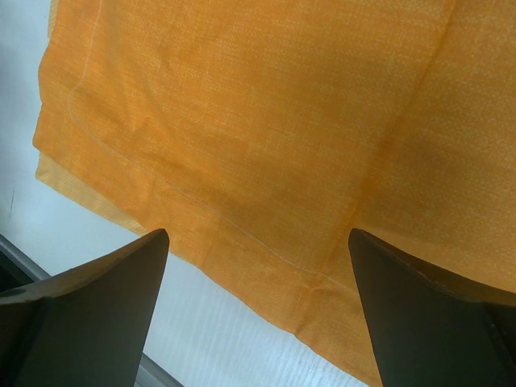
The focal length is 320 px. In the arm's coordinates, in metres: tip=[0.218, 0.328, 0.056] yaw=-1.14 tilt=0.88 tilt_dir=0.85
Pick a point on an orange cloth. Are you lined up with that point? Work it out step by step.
Orange cloth: pixel (259, 129)
Going straight down, the gripper lands at: (285, 221)
Offset right in the picture ≈ -0.017 m
Offset up in the picture ≈ 0.054 m
Picture right, in the arm's axes = (cos(yaw), sin(yaw)) = (cos(-1.14), sin(-1.14)) = (0.418, -0.909)
Picture up, in the arm's axes = (-sin(yaw), cos(yaw)) = (0.909, 0.418)
Move = offset right × picture right + offset up × picture up = -0.017 × (0.418, -0.909) + 0.054 × (0.909, 0.418) = (0.042, 0.038) m
New position = tip + move = (0.218, 0.328) + (0.042, 0.038) = (0.260, 0.366) m
Distance to move = √(0.042² + 0.038²) = 0.057 m
Lined up (within 0.02 m)? 0.057 ≥ 0.02, so no
